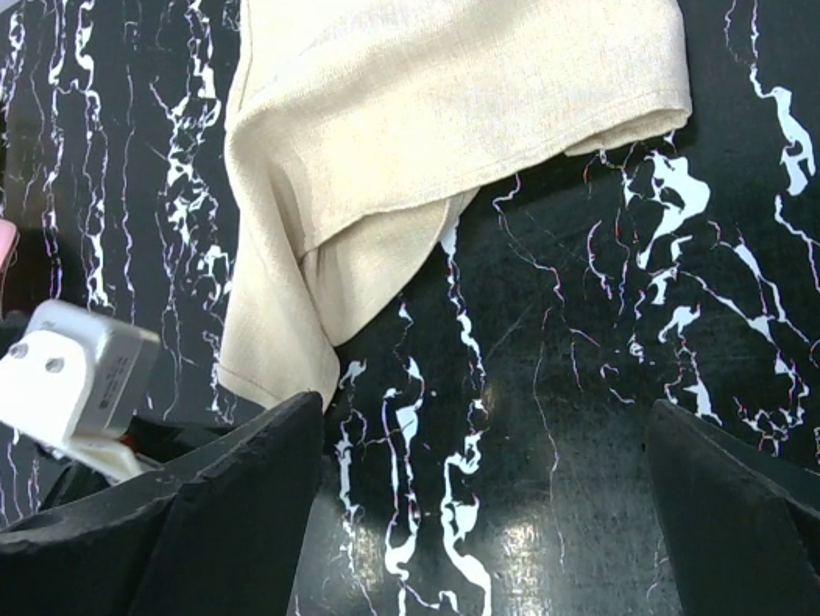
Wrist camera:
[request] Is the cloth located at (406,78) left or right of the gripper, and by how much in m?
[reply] From here, 0.041 metres left.
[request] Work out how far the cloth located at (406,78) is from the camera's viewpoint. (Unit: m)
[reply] It's 0.342 metres away.
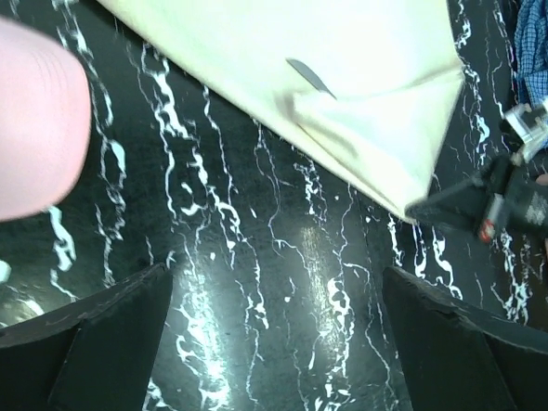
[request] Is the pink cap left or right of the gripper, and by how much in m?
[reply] From here, 0.172 metres left.
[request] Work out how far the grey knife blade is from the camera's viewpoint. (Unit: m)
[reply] It's 0.396 metres away.
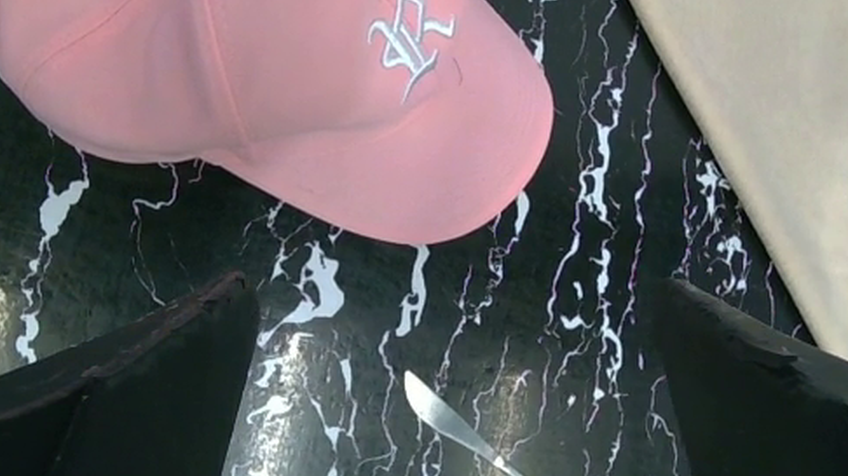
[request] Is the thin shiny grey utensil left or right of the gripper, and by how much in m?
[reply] From here, 0.023 metres left.
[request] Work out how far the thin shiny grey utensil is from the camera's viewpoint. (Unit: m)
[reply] It's 0.376 metres away.
